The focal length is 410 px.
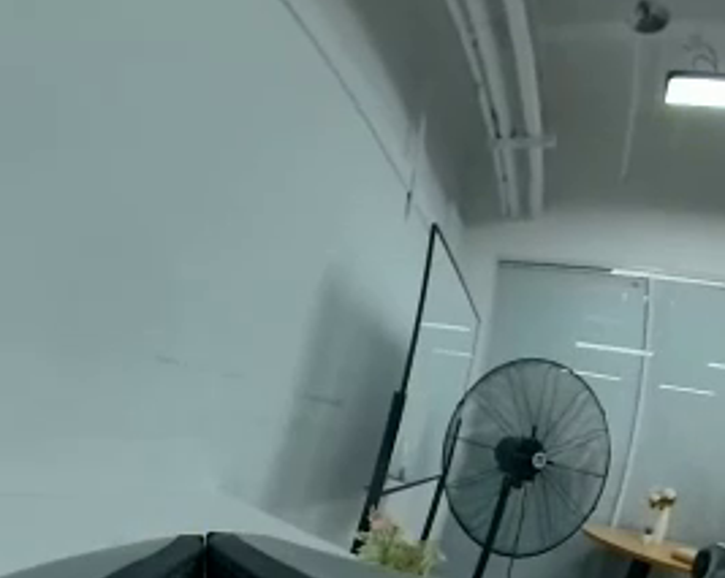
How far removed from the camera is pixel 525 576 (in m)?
2.554

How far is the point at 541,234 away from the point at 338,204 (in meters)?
2.395

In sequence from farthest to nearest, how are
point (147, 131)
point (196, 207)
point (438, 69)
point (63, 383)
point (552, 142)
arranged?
point (438, 69) > point (552, 142) > point (196, 207) > point (147, 131) > point (63, 383)

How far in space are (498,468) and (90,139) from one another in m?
1.855

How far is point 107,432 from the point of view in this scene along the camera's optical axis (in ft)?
2.136

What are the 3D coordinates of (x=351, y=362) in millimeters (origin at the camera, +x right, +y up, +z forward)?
(-37, -296, 1685)

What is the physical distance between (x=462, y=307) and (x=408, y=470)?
3.233 ft

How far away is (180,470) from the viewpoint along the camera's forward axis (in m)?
0.843

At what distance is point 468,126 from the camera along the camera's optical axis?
3643 millimetres

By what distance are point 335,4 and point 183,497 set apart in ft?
5.780

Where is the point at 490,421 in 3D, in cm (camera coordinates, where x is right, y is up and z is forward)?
(56.6, -55.4, 178.3)

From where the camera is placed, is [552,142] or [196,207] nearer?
[196,207]

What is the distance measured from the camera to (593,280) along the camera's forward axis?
10.267 feet

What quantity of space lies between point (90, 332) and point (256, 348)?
1.698 feet

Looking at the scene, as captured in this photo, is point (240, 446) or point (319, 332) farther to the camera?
point (319, 332)

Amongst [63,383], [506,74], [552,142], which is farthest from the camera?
[552,142]

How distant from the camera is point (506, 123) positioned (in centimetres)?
247.3

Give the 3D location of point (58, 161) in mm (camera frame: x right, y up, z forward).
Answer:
(-487, 233, 546)

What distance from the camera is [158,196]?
0.754m

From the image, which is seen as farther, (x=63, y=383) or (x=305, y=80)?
(x=305, y=80)

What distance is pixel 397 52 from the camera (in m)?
2.101

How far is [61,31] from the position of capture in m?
0.527

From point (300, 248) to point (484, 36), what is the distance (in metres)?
1.456
